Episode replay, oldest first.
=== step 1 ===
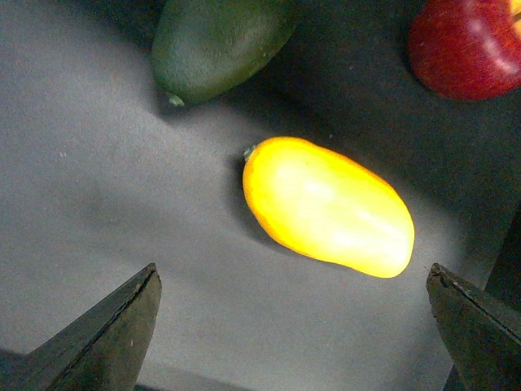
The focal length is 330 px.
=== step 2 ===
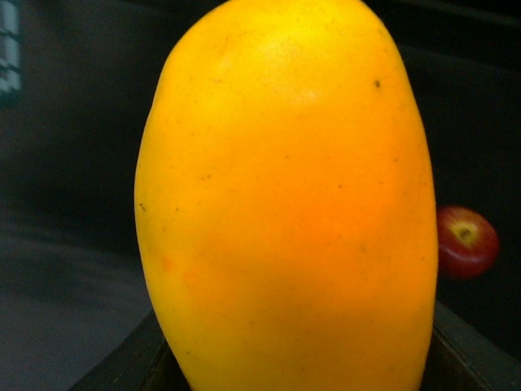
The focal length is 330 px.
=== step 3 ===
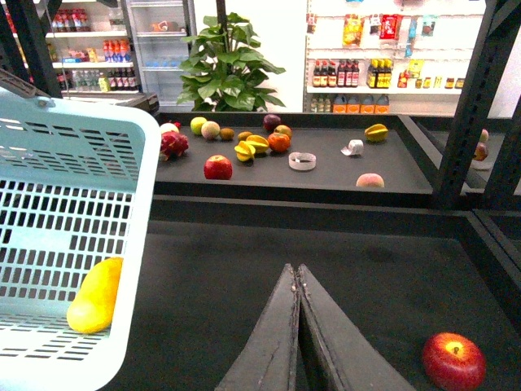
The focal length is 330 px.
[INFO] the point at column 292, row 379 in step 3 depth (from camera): 6.0 centimeters.
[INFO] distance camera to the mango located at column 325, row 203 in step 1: 16.9 centimeters.
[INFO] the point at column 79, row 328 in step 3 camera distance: 37.8 centimeters.
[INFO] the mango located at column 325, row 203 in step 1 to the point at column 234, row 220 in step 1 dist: 5.5 centimeters.
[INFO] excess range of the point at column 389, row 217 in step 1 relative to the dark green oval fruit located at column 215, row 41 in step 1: 3.6 centimeters.
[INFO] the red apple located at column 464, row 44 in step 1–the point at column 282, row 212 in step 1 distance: 13.9 centimeters.
